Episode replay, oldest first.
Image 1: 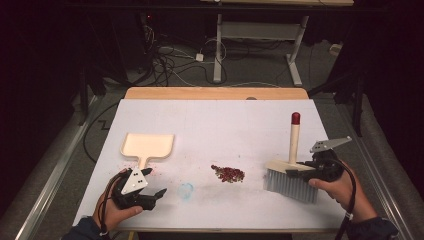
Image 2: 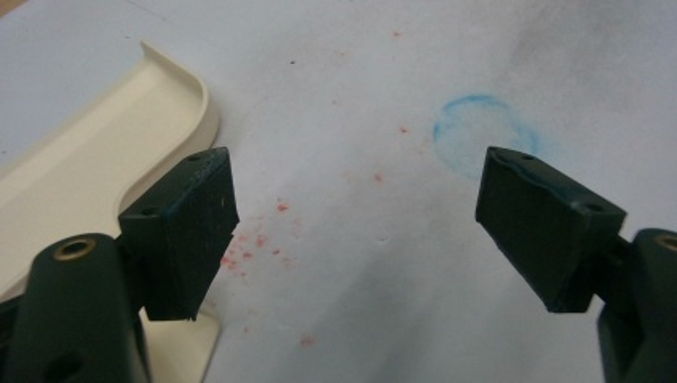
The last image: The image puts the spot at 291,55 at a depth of 8.4 inches.
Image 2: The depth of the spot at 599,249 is 2.8 inches.
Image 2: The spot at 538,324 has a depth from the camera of 4.7 inches.
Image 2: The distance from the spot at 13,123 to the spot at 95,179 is 3.8 inches.
